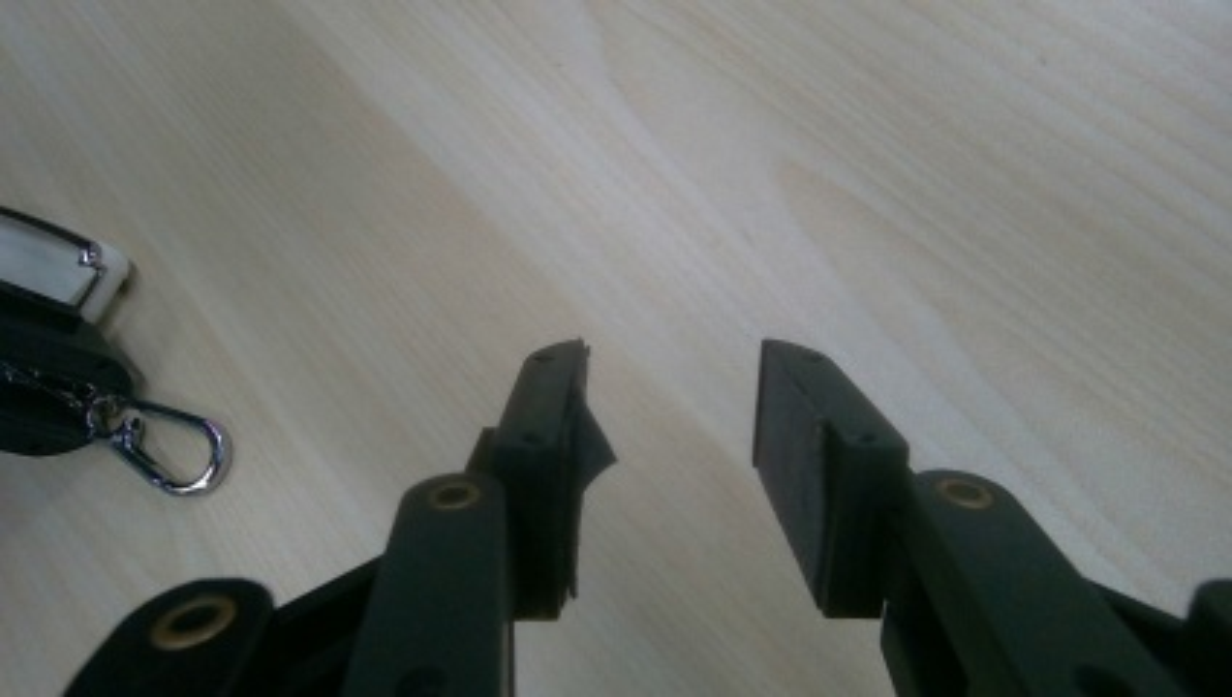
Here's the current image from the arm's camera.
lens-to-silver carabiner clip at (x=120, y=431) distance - 0.175 meters
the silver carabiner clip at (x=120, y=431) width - 0.020 meters
